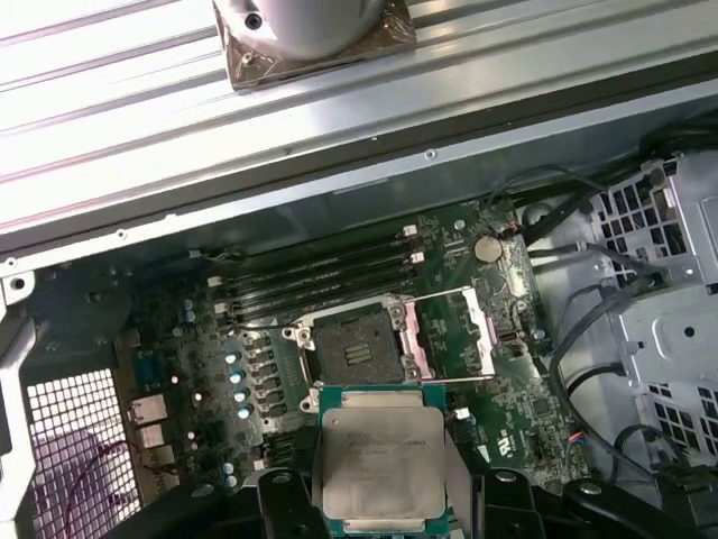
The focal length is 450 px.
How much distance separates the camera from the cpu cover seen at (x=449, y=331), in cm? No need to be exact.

Approximately 33 cm

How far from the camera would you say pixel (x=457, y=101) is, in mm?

Approximately 368 mm

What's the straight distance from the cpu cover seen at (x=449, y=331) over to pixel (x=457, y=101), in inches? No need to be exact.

Approximately 7 in

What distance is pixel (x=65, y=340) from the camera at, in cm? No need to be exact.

Approximately 24 cm

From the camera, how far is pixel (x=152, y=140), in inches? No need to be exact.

Approximately 15 in

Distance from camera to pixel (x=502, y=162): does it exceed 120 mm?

Yep

